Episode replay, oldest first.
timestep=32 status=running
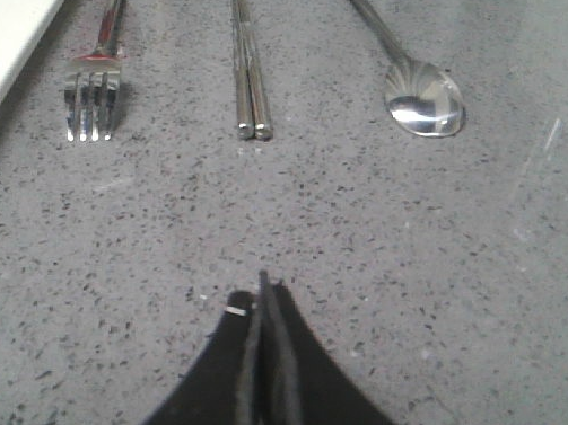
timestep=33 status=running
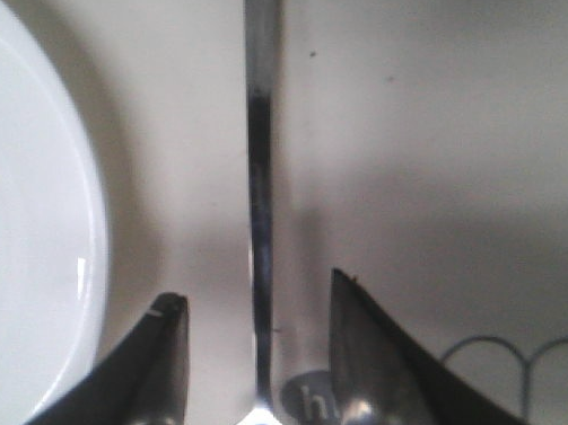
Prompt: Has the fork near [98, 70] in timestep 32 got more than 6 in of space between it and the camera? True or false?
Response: true

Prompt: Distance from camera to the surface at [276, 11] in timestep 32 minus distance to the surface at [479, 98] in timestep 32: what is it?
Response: approx. 2.6 in

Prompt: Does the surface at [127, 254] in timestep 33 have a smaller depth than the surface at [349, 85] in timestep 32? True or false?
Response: true

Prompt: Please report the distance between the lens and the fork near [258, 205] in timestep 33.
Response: approx. 6.2 in

